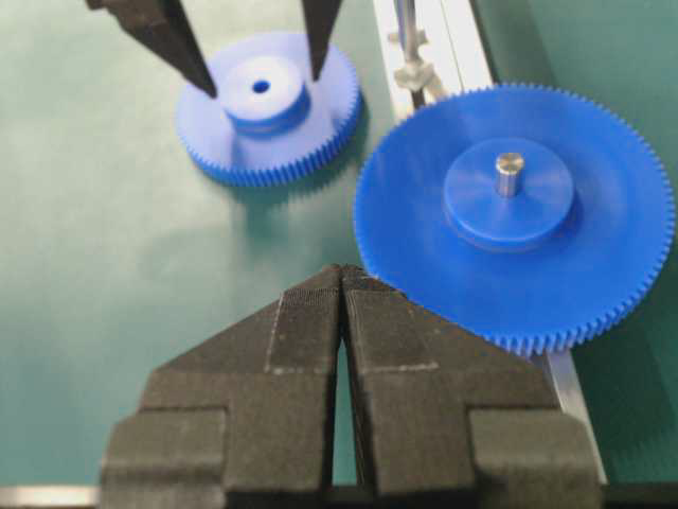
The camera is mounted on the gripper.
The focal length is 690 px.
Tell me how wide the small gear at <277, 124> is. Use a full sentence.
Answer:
From the image, the width of the small gear at <277, 124> is estimated at 11.6 cm.
